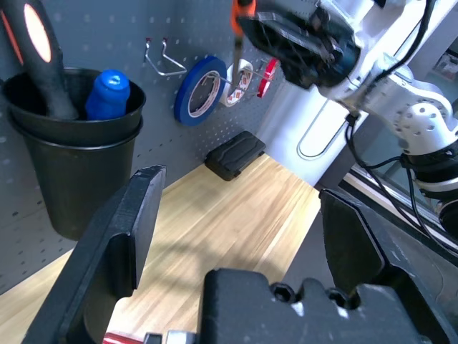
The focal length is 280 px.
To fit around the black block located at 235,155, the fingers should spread 0.09 m.
